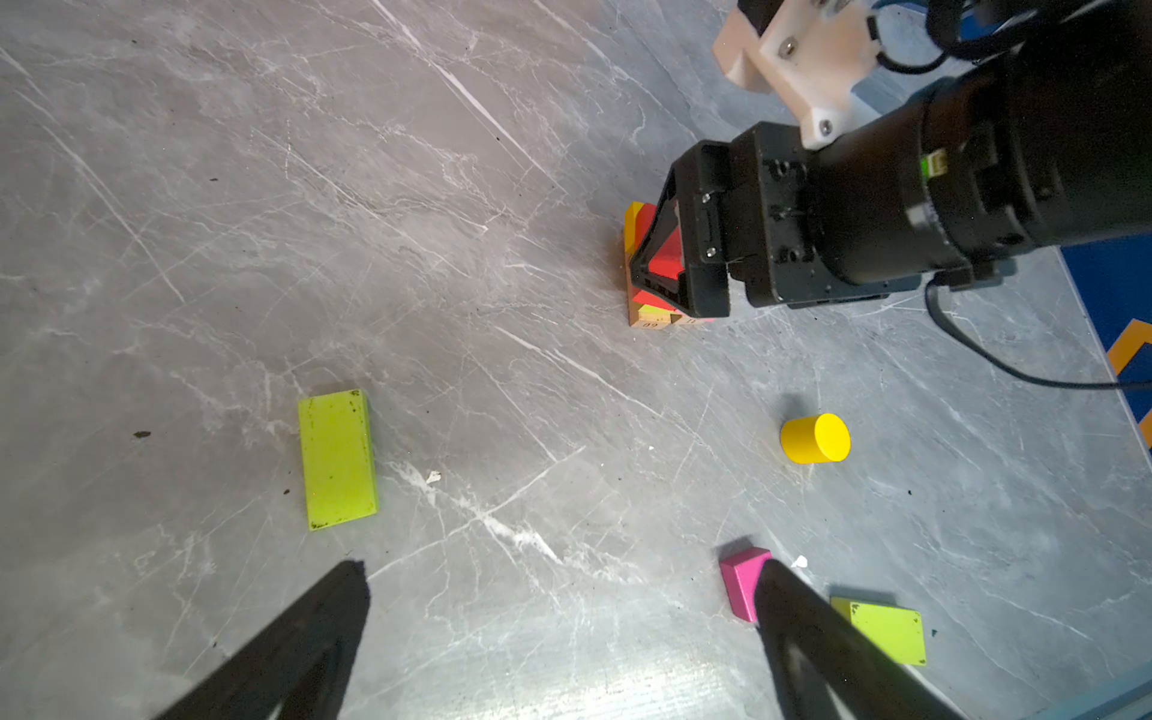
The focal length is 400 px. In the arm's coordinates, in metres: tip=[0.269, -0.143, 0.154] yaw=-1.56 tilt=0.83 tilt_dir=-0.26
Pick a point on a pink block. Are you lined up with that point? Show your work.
Pink block: pixel (741, 566)
Going straight down, the gripper lands at: (484, 536)
Error right in the picture ≈ 0.155 m
Error up in the picture ≈ -0.019 m
Picture right, in the arm's axes = (cos(yaw), sin(yaw)) = (cos(-1.56), sin(-1.56)) = (0.011, -1.000)
Picture up, in the arm's axes = (-sin(yaw), cos(yaw)) = (1.000, 0.011)
Move = error right · picture right + error up · picture up = 0.155 · (0.011, -1.000) + (-0.019) · (1.000, 0.011) = (-0.017, -0.155) m
Target = tip + move = (0.269, -0.143) + (-0.017, -0.155) = (0.252, -0.298) m
Distance to move = √((-0.017)² + (-0.155)²) = 0.156 m
Lined up (within 0.02 m)? 0.156 ≥ 0.02, so no
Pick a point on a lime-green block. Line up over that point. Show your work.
Lime-green block: pixel (333, 416)
Going straight down, the gripper lands at: (484, 536)
Error right in the picture ≈ -0.080 m
Error up in the picture ≈ 0.057 m
Picture right, in the arm's axes = (cos(yaw), sin(yaw)) = (cos(-1.56), sin(-1.56)) = (0.011, -1.000)
Picture up, in the arm's axes = (-sin(yaw), cos(yaw)) = (1.000, 0.011)
Move = error right · picture right + error up · picture up = -0.080 · (0.011, -1.000) + 0.057 · (1.000, 0.011) = (0.056, 0.081) m
Target = tip + move = (0.269, -0.143) + (0.056, 0.081) = (0.325, -0.062) m
Distance to move = √(0.056² + 0.081²) = 0.098 m
Lined up already (within 0.02 m)? 0.098 ≥ 0.02, so no
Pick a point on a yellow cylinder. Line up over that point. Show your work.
Yellow cylinder: pixel (813, 438)
Going straight down, the gripper lands at: (484, 536)
Error right in the picture ≈ 0.212 m
Error up in the picture ≈ 0.053 m
Picture right, in the arm's axes = (cos(yaw), sin(yaw)) = (cos(-1.56), sin(-1.56)) = (0.011, -1.000)
Picture up, in the arm's axes = (-sin(yaw), cos(yaw)) = (1.000, 0.011)
Move = error right · picture right + error up · picture up = 0.212 · (0.011, -1.000) + 0.053 · (1.000, 0.011) = (0.055, -0.211) m
Target = tip + move = (0.269, -0.143) + (0.055, -0.211) = (0.324, -0.354) m
Distance to move = √(0.055² + (-0.211)²) = 0.218 m
Lined up already (within 0.02 m)? 0.218 ≥ 0.02, so no
